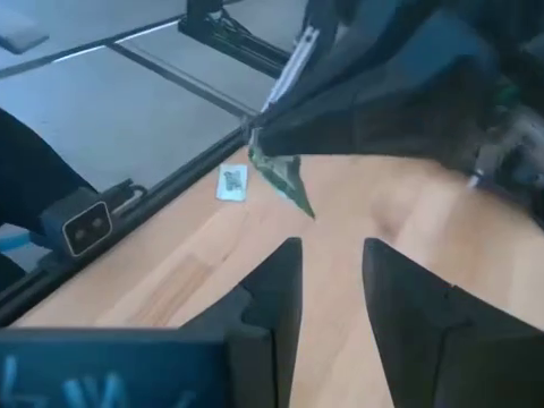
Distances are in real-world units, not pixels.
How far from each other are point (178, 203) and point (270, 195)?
10.8 centimetres

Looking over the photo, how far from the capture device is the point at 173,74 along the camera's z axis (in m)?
1.97

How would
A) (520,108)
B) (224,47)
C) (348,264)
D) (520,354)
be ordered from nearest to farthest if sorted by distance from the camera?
(520,354) < (520,108) < (348,264) < (224,47)

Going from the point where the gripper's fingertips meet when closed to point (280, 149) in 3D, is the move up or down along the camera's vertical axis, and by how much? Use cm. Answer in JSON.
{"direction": "up", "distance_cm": 3.9}

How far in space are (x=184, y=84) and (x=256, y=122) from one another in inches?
76.01

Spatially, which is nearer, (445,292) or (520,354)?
(520,354)

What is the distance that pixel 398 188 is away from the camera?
0.51 m

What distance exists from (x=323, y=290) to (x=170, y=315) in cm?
14.8

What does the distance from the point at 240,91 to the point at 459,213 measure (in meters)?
1.65

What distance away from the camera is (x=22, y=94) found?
1632 mm

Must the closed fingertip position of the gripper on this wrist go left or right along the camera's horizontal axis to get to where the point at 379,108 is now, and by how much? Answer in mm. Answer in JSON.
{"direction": "right", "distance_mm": 20}

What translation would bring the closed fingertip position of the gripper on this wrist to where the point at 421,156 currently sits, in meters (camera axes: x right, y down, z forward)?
(0.043, -0.037, 0.038)

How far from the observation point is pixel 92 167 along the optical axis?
142.9cm

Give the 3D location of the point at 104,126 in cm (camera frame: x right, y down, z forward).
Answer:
(-70.3, -32.8, 159.5)

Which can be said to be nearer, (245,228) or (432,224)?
(245,228)

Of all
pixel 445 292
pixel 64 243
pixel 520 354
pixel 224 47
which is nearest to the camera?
pixel 520 354

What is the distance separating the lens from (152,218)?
0.39 meters

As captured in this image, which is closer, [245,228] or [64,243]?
[64,243]

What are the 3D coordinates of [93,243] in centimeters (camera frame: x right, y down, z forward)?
(-15.9, 3.5, 33.8)

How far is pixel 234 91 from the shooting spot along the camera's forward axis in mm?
1953

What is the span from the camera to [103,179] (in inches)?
55.18

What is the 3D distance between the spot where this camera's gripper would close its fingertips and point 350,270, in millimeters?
299

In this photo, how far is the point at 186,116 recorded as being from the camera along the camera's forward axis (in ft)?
5.75

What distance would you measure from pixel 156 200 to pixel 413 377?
1.199ft

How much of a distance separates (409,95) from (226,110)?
178.8cm

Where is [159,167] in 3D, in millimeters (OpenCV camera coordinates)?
(-447, -147, 1496)

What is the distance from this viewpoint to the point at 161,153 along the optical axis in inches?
61.01
